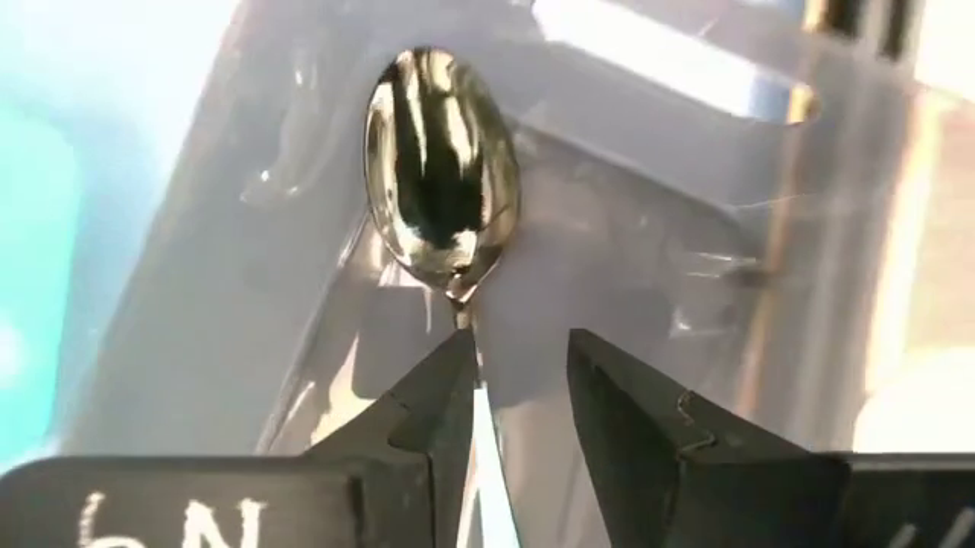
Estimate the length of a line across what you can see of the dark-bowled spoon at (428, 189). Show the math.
Actual size ≈ 4.2 cm
Edge pixels: (367, 196), (519, 181)
Apparent size = √((519 - 367)² + (196 - 181)²) = 153 px
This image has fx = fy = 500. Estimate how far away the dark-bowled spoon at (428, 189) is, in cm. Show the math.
Depth = focal length · actual size / apparent size = 500 · 4.2 / 153 = 13.7 cm
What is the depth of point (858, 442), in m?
0.158
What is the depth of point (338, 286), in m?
0.163
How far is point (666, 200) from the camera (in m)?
0.161
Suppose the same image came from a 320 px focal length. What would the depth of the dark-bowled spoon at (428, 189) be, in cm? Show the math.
Depth = focal length · actual size / apparent size = 320 · 4.2 / 153 = 8.8 cm
